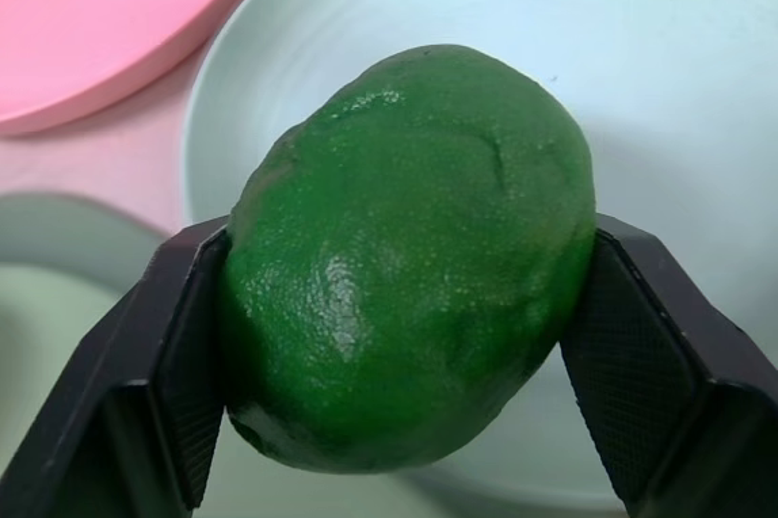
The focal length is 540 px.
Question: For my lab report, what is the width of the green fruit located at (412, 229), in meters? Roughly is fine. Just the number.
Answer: 0.05

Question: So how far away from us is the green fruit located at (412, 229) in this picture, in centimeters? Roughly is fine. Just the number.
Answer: 7

